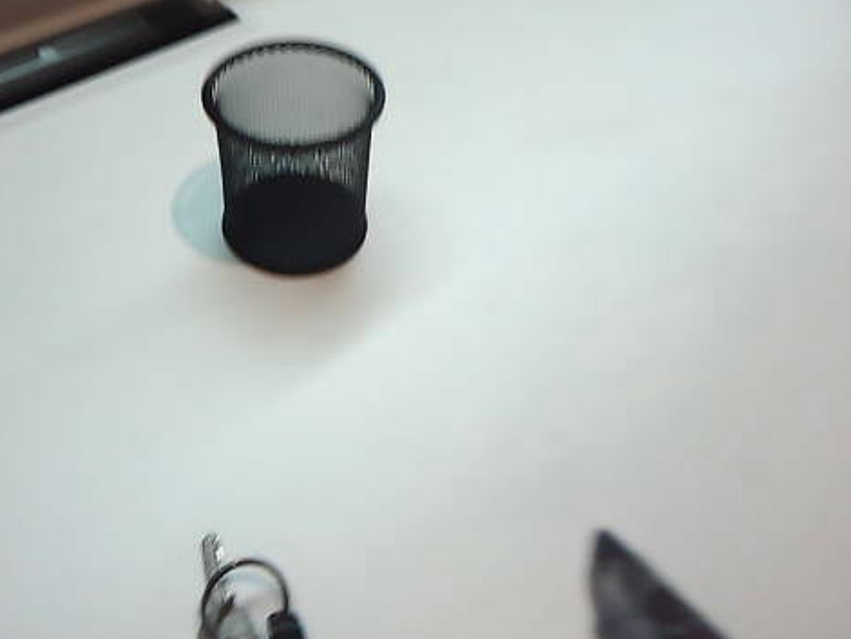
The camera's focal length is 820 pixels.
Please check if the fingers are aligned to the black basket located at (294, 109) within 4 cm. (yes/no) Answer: no
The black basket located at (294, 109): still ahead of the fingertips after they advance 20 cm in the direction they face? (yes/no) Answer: yes
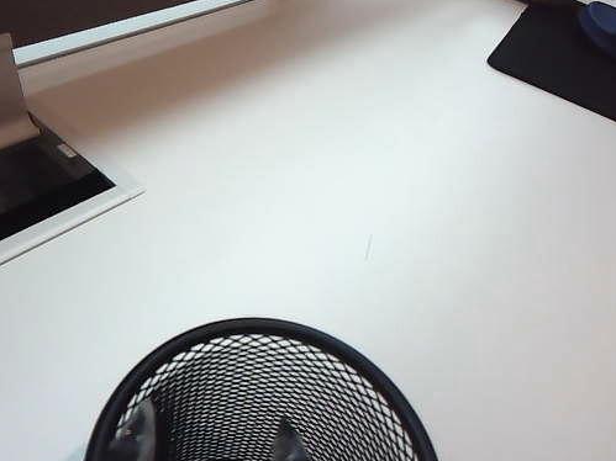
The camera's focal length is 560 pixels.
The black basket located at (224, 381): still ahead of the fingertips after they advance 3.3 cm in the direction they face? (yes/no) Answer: yes
